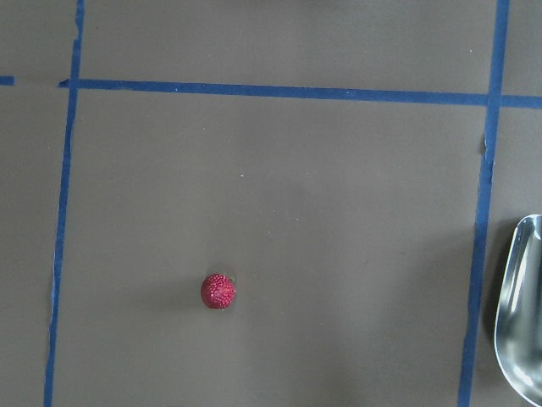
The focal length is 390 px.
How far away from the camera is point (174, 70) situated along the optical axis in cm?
38.2

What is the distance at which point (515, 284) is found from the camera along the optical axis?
32.1 cm

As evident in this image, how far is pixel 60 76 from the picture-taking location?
40.4cm

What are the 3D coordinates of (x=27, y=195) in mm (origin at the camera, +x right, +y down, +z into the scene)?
(-257, -7, 410)

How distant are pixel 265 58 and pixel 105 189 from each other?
0.204m

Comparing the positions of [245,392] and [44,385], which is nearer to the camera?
[245,392]

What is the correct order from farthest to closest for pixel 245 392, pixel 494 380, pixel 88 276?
1. pixel 88 276
2. pixel 245 392
3. pixel 494 380

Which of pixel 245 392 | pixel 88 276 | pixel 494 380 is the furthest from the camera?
pixel 88 276

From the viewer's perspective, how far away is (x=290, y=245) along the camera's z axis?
0.363m

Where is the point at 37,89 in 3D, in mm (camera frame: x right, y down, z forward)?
(-245, -118, 408)

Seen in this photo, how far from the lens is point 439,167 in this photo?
1.114 ft

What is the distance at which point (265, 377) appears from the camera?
366 millimetres

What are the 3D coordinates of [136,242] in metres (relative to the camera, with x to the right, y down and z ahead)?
(-0.134, 0.040, 0.389)

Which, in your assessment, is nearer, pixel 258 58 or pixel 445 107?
pixel 445 107

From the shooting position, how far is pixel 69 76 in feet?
1.319

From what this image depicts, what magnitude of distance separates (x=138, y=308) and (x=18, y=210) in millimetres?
168

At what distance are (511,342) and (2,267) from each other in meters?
0.494

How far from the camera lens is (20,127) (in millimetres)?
412

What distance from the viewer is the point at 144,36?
38.8 cm

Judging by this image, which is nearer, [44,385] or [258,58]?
[258,58]

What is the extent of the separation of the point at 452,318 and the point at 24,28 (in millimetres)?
509

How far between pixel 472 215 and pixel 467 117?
0.084 m

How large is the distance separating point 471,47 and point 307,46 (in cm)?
14.1
